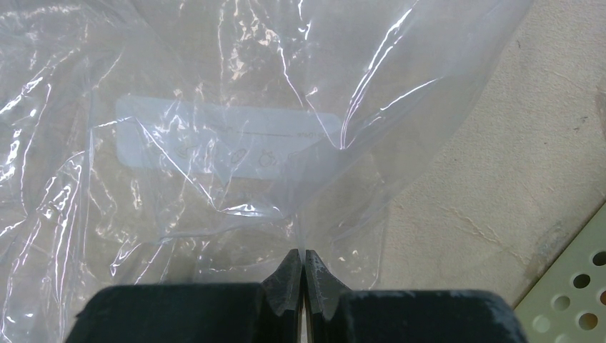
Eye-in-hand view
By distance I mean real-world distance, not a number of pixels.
<question>What is the Euclidean distance between the spot at pixel (547, 113) and the spot at pixel (462, 50)? No need to be exact. Answer in a sentence.</question>
<answer>Measured in 3D, the distance from the spot at pixel (547, 113) to the spot at pixel (462, 50) is 6 centimetres.</answer>
<question>How far back from the lens is the spot at pixel (270, 21)? No need to be exact. Answer in a sentence.</question>
<answer>The spot at pixel (270, 21) sits 16 centimetres from the camera.</answer>
<question>What distance is the spot at pixel (251, 25) from the camera at? No need to be exact. Answer in a sentence.</question>
<answer>In camera coordinates, the spot at pixel (251, 25) has a depth of 16 centimetres.</answer>
